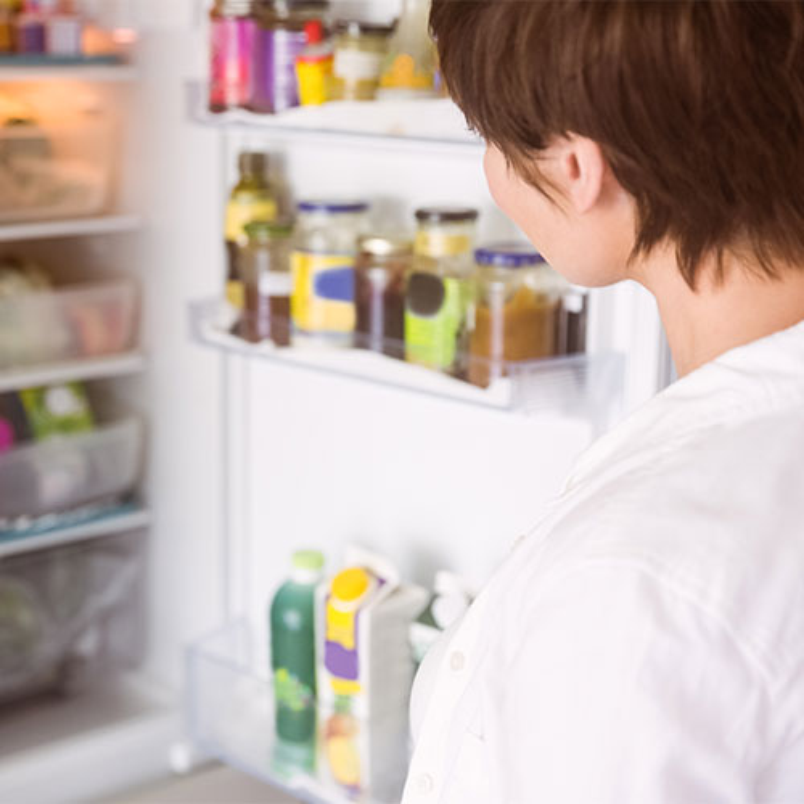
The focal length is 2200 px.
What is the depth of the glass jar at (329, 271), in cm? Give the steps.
Opposite edges: (333, 200), (318, 337)
Actual size ≈ 12.9 cm
Apparent size = √((333 − 318)² + (337 − 200)²) = 138 px
Distance = focal length × actual size / apparent size = 2200 × 12.9 / 138 = 205.7 cm
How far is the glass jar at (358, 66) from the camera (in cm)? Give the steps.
Opposite edges: (365, 23), (347, 100)
Actual size ≈ 7.2 cm
Apparent size = √((365 − 347)² + (100 − 23)²) = 79 px
Distance = focal length × actual size / apparent size = 2200 × 7.2 / 79 = 200.5 cm
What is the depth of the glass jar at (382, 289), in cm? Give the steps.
Opposite edges: (384, 236), (375, 351)
Actual size ≈ 10.7 cm
Apparent size = √((384 − 375)² + (351 − 236)²) = 115 px
Distance = focal length × actual size / apparent size = 2200 × 10.7 / 115 = 204.7 cm
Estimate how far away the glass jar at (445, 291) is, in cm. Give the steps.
Opposite edges: (446, 208), (429, 368)
Actual size ≈ 14.6 cm
Apparent size = √((446 − 429)² + (368 − 208)²) = 161 px
Distance = focal length × actual size / apparent size = 2200 × 14.6 / 161 = 199.5 cm
